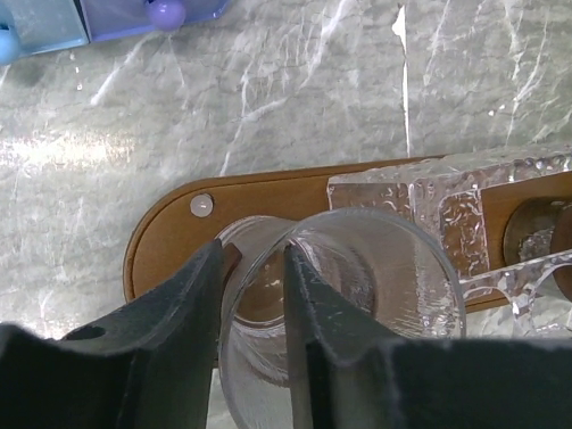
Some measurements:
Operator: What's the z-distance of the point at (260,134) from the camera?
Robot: Approximately 26.3 cm.
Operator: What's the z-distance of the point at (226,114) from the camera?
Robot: Approximately 25.6 cm.
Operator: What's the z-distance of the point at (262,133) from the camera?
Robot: Approximately 26.3 cm.
